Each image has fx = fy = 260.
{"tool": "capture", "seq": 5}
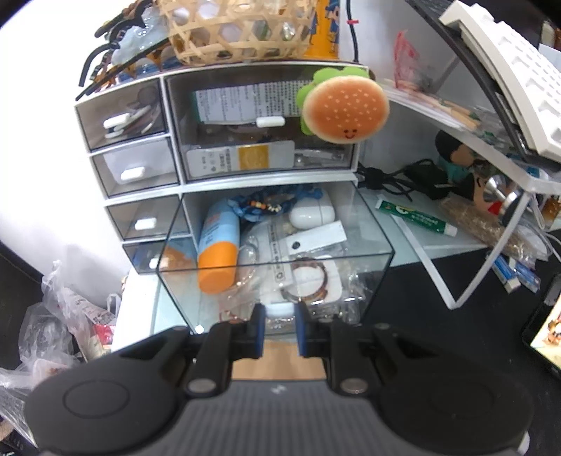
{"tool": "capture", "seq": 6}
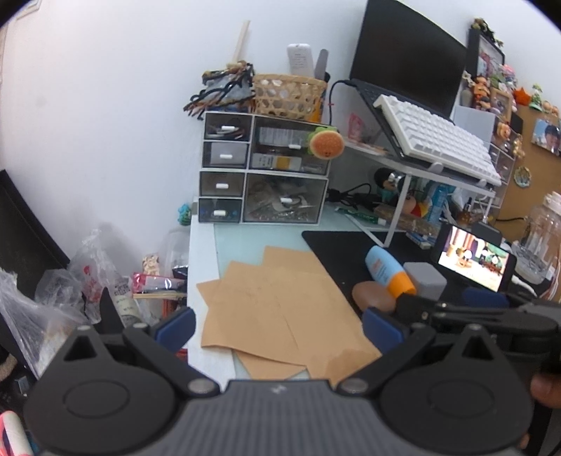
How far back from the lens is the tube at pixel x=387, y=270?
about 29.8 centimeters
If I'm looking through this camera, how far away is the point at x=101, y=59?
about 32.9 centimeters
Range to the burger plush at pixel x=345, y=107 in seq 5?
about 13.8 centimeters
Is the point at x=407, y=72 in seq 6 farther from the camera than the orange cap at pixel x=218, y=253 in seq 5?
yes
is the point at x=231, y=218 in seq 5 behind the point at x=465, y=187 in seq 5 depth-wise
no
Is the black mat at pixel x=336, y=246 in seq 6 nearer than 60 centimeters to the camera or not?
yes
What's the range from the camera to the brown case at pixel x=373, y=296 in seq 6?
about 26.8 centimeters
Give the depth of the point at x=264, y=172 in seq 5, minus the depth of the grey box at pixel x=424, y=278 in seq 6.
-7.7 centimeters
